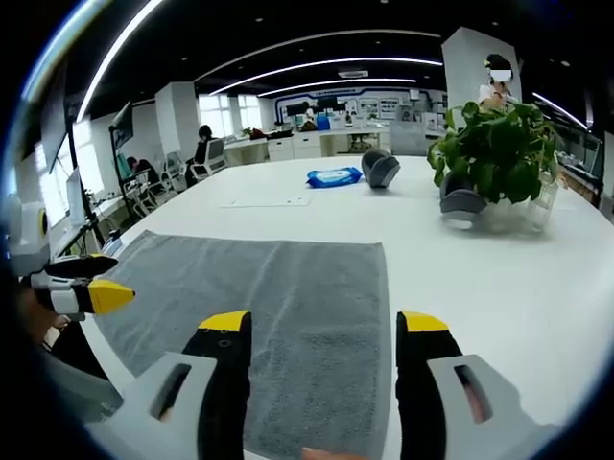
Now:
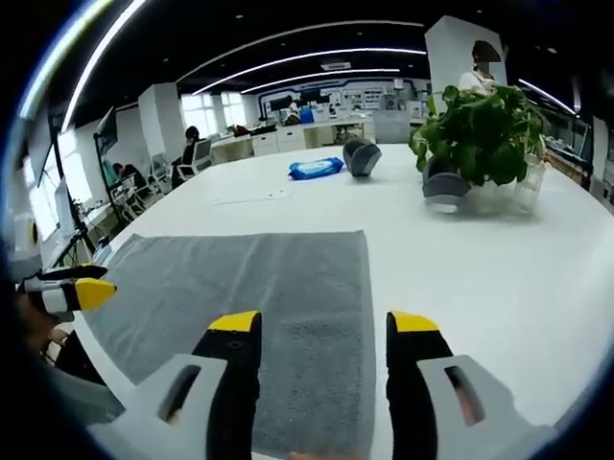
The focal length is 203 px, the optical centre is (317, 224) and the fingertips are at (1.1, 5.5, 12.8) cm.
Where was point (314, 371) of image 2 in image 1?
[331, 380]
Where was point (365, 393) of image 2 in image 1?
[380, 403]
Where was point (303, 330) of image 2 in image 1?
[322, 340]
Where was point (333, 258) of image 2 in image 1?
[351, 269]
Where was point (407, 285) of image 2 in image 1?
[423, 298]
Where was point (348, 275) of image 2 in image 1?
[366, 286]
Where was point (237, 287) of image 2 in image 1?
[255, 294]
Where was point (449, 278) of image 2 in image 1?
[463, 293]
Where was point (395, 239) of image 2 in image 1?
[412, 253]
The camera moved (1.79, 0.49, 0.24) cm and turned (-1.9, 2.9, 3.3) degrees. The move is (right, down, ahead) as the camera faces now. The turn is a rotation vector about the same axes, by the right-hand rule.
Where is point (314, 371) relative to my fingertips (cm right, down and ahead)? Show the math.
In image 1: (331, 380)
Lens distortion: too large to triangulate
Estimated depth: about 16.4 cm
Right of the camera: about -0.3 cm
Down from the camera: about 14.8 cm
From the fingertips = (right, down, depth) - fingertips = (-0.3, 14.8, 16.4) - (1.1, 5.5, 12.8) = (-1.4, 9.3, 3.6) cm
If I closed now, would that point be between the fingertips? no
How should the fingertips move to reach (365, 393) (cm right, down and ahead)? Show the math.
In image 1: (380, 403)
Lens distortion: too large to triangulate
Estimated depth: about 13.5 cm
Right of the camera: about 4.5 cm
Down from the camera: about 15.8 cm
From the fingertips = (right, down, depth) - fingertips = (4.5, 15.8, 13.5) - (1.1, 5.5, 12.8) = (3.4, 10.3, 0.7) cm
If I closed now, would that point be between the fingertips? no
